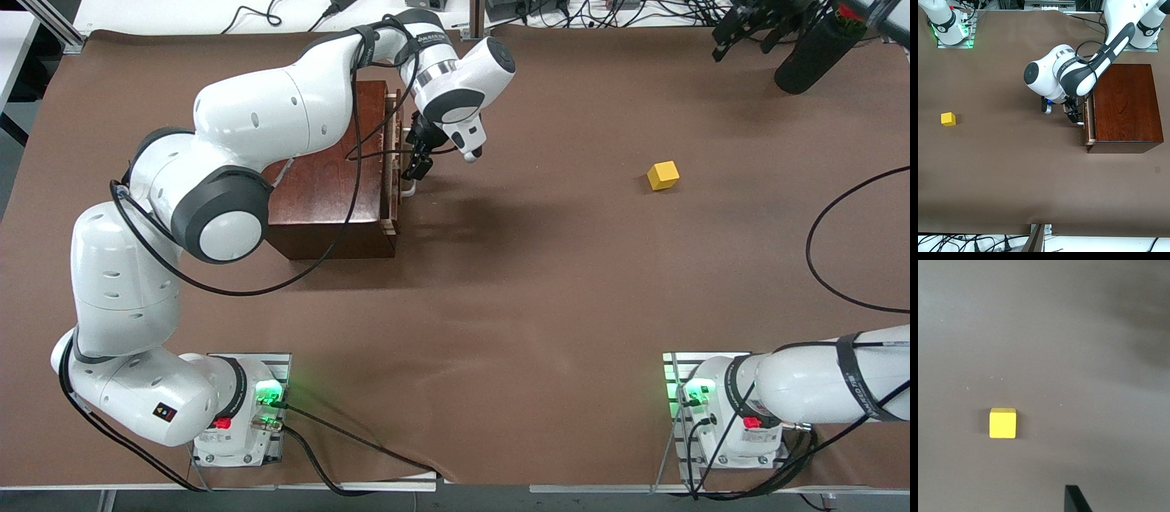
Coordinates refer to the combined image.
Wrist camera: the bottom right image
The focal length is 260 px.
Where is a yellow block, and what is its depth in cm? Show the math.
Pixel: (1002, 423)
Endpoints: (1003, 407), (1003, 438)
Apparent size = 438 − 407 = 31 px
Actual size ≈ 6.0 cm
Depth = focal length × actual size / apparent size = 260 × 6.0 / 31 = 50.3 cm
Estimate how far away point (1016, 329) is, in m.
0.506
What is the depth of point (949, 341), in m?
0.515
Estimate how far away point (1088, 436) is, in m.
0.534
